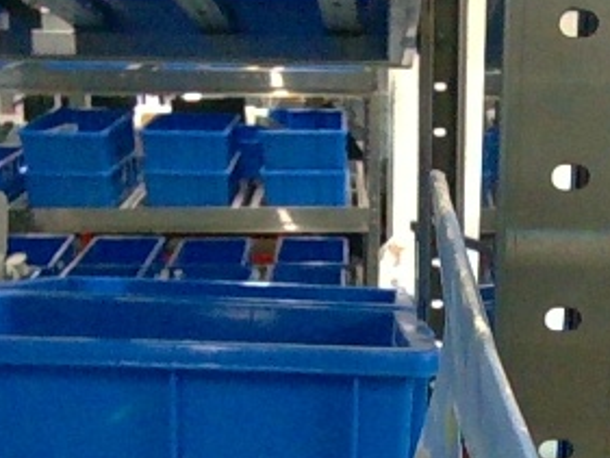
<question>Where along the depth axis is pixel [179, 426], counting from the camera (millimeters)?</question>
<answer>Looks like 468 mm.</answer>
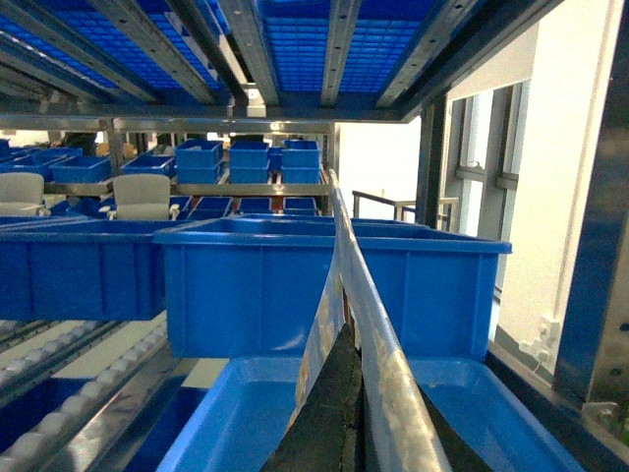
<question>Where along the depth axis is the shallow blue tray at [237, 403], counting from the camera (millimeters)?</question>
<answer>Looks like 446 mm.</answer>
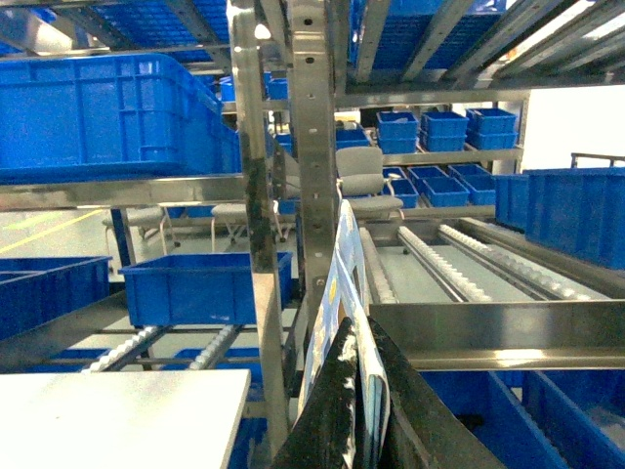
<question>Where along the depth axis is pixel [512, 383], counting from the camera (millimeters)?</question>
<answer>Looks like 1208 mm.</answer>
